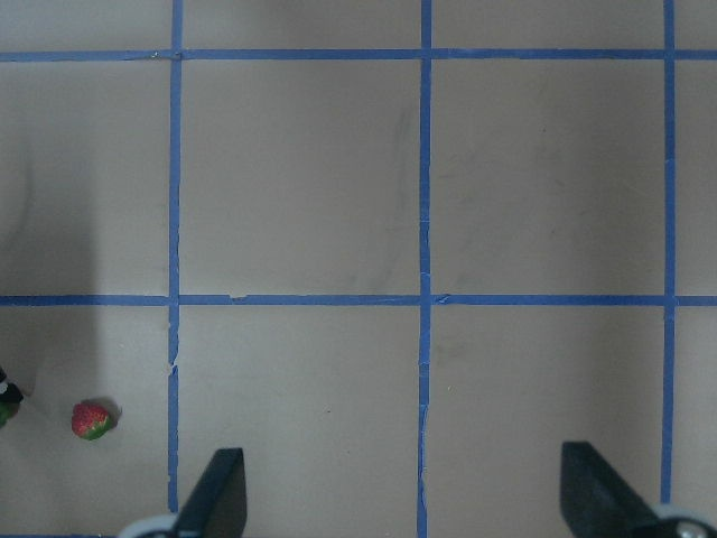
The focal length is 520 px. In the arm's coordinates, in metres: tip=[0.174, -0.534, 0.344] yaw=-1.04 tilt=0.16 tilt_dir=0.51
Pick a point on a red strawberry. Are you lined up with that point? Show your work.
Red strawberry: at (91, 417)
Going straight down, the gripper lands at: (376, 349)
Gap right in the picture ≈ -0.269 m
Gap up in the picture ≈ -0.055 m
Picture right, in the arm's axes = (cos(yaw), sin(yaw)) = (cos(-1.04), sin(-1.04)) = (0.506, -0.862)
Picture up, in the arm's axes = (-sin(yaw), cos(yaw)) = (0.862, 0.506)
Move = gap right · picture right + gap up · picture up = -0.269 · (0.506, -0.862) + (-0.055) · (0.862, 0.506) = (-0.184, 0.204) m
Target = tip + move = (0.174, -0.534) + (-0.184, 0.204) = (-0.010, -0.330) m
Length of the move = √((-0.184)² + 0.204²) = 0.275 m
Lined up (within 0.02 m)? 0.275 ≥ 0.02, so no
